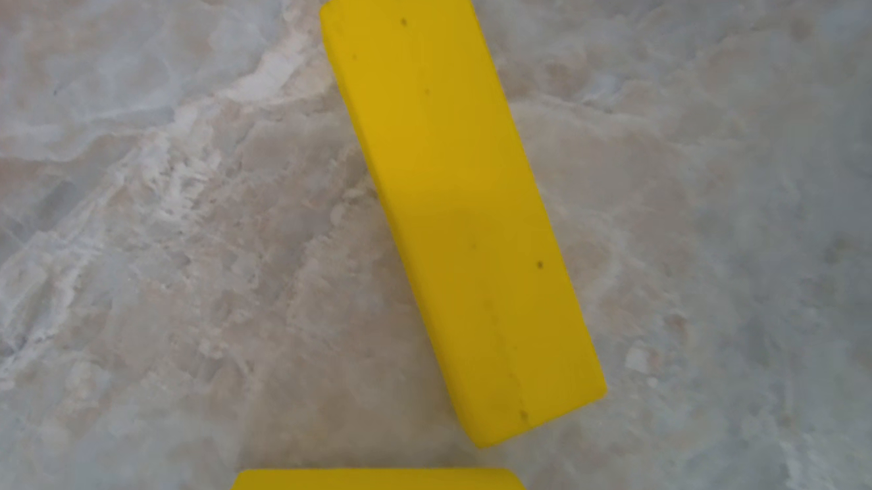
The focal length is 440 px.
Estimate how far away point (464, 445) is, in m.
0.11
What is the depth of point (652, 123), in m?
0.11
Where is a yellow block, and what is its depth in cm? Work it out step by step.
Location: (406, 47)
Endpoints: (391, 227), (532, 176)
Span in pixels = sqrt((532 - 391)**2 + (227 - 176)**2) = 150 px
Physical span ~ 3.1 cm
Distance from the camera = focal length * physical span / span in pixels = 440 * 3.1 / 150 = 9.1 cm
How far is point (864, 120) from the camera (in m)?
0.11
